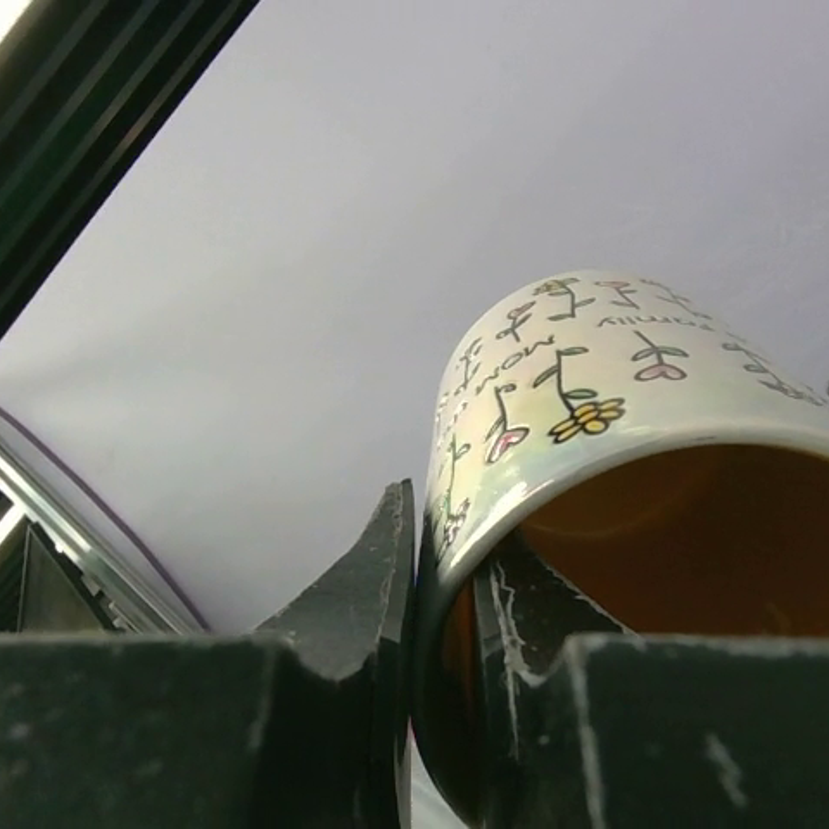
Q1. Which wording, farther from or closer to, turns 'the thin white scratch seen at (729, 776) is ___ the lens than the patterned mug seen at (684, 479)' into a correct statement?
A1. Closer to.

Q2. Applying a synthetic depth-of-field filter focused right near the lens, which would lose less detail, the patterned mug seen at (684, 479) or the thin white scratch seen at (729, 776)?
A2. The thin white scratch.

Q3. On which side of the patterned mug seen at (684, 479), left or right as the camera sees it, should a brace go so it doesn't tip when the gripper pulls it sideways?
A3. Left.

